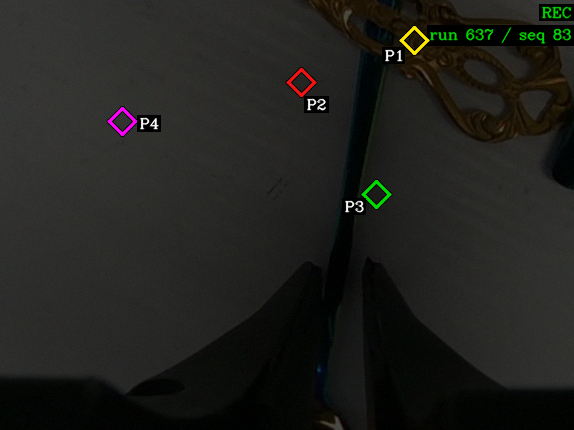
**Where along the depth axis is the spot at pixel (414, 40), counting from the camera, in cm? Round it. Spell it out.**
twelve centimetres

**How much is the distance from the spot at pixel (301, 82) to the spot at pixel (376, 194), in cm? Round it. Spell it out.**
three centimetres

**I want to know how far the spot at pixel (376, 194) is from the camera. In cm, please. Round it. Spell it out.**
thirteen centimetres

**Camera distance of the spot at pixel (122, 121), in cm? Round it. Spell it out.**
fourteen centimetres

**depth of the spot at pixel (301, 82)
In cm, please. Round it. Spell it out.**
thirteen centimetres

